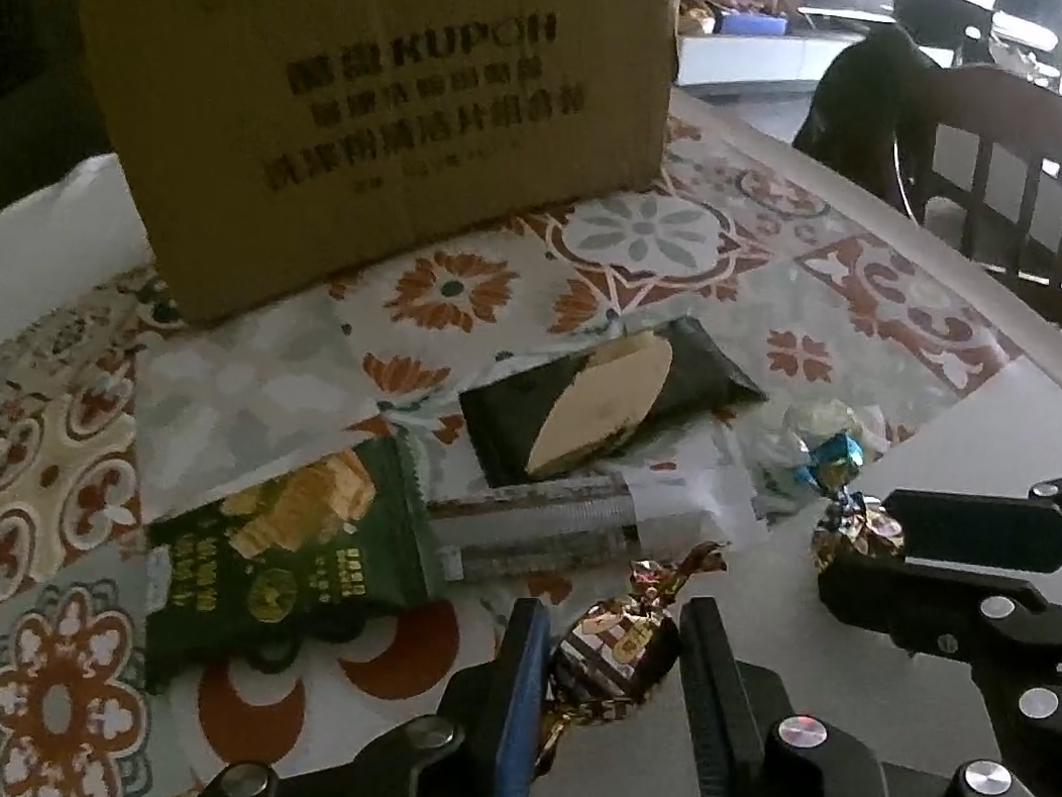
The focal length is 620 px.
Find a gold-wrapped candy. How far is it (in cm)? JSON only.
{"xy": [618, 650], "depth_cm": 11.2}
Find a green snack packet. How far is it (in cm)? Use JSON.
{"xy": [304, 555], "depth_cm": 13.3}
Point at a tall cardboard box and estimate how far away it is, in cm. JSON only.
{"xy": [365, 80], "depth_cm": 17.5}
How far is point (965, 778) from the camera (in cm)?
6.4
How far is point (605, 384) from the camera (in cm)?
18.3
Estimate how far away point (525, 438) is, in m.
0.171
